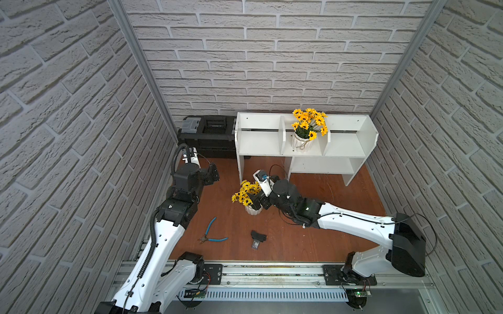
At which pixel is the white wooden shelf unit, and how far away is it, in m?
(348, 139), 0.902 m
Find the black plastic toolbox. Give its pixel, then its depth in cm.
(209, 136), 101.0 cm
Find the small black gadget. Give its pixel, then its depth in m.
(257, 238), 0.835 m
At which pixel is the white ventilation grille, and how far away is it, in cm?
(276, 295), 72.1 cm
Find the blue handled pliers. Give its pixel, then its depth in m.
(205, 239), 0.840 m
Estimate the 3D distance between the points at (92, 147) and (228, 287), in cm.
69.2
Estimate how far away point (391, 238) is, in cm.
43.1
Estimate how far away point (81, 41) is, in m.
0.580
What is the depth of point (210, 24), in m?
0.773
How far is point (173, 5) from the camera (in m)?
0.726
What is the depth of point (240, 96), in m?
1.047
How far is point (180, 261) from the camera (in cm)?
63.8
